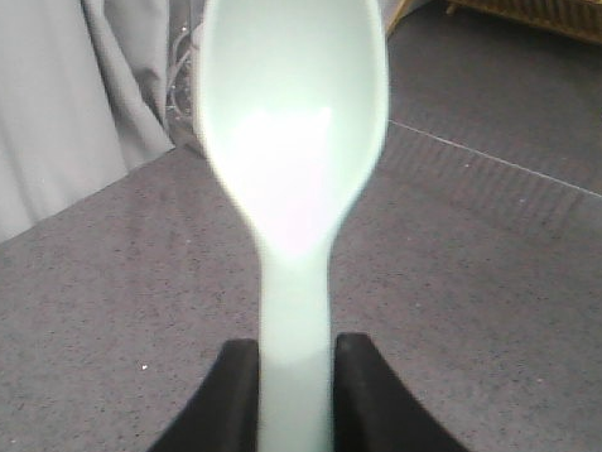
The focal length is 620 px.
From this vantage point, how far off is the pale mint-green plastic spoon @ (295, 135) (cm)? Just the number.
14.9
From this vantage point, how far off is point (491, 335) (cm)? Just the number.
64.4
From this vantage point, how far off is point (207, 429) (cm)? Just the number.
8.4
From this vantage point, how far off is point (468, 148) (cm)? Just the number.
93.3
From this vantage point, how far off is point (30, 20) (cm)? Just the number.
66.0
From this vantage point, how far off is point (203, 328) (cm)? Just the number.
64.0
